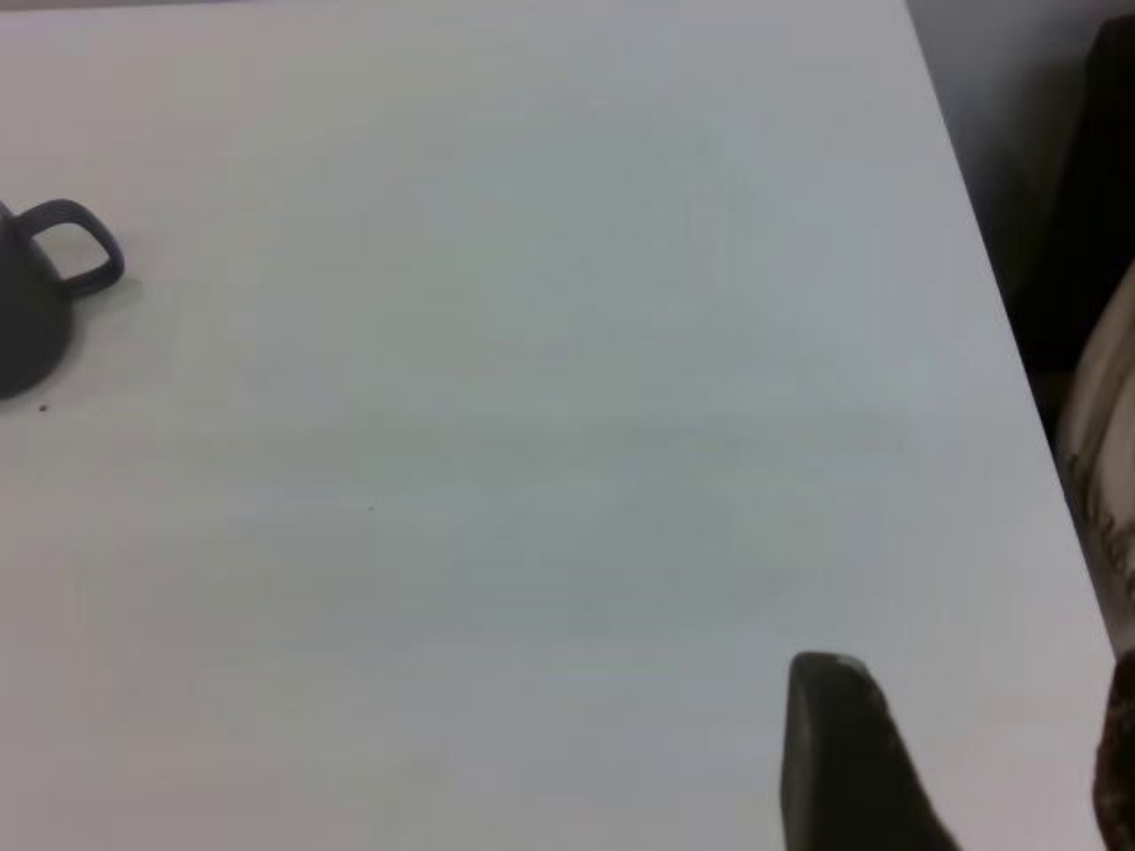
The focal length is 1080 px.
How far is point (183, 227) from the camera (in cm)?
62.0
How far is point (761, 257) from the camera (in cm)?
60.1
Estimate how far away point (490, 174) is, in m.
0.64
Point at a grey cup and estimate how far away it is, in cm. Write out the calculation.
Pixel: (27, 320)
Opposite edges: (62, 199), (62, 360)
Size in the image = 360 − 199 = 161 px
Physical size ≈ 8.4 cm
Depth = focal length × physical size ÷ size in the image = 1080 × 8.4 ÷ 161 = 56.3 cm
